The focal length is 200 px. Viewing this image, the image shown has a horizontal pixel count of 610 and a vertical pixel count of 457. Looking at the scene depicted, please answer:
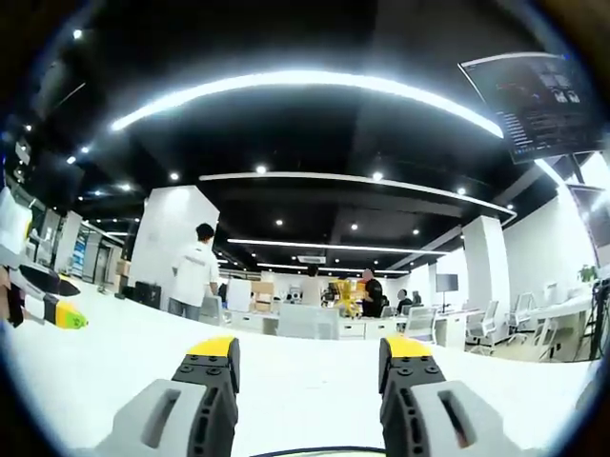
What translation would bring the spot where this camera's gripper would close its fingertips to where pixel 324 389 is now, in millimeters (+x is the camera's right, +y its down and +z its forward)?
(22, 242, 198)

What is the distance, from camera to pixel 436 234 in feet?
15.090

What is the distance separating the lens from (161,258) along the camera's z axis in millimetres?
2326

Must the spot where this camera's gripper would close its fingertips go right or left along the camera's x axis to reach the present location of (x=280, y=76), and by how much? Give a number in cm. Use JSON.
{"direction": "left", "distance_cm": 22.4}

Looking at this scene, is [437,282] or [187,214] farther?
[437,282]

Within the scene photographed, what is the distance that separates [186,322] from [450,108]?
255.9 cm

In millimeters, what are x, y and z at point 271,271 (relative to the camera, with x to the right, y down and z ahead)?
(-1063, 854, 5726)

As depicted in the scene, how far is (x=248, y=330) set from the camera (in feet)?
6.987

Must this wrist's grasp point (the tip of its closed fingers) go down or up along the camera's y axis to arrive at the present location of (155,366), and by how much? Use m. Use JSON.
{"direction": "down", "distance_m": 0.197}

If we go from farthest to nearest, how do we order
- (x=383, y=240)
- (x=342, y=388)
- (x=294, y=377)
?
(x=383, y=240)
(x=294, y=377)
(x=342, y=388)

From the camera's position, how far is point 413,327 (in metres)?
2.098

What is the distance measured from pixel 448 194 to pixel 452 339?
2.214 m

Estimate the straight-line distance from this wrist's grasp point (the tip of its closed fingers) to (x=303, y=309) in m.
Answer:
1.426

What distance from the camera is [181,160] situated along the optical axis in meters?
2.670

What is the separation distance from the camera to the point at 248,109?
1.949 metres

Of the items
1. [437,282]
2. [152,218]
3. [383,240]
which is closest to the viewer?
[152,218]

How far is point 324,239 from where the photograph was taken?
5.508m

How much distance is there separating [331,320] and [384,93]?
2.261 meters

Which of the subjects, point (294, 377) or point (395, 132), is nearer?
point (294, 377)

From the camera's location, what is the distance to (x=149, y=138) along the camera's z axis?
2078 mm

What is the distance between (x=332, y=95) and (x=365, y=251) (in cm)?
458.6

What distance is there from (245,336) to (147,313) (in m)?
0.558

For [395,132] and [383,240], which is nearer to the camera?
[395,132]

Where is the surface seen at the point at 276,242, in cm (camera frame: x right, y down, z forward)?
(-83.8, -0.1, 540.1)

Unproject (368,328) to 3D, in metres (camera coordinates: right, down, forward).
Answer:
(0.704, 1.011, 2.126)

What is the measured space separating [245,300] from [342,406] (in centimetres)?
225.3

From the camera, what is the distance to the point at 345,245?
18.494 feet
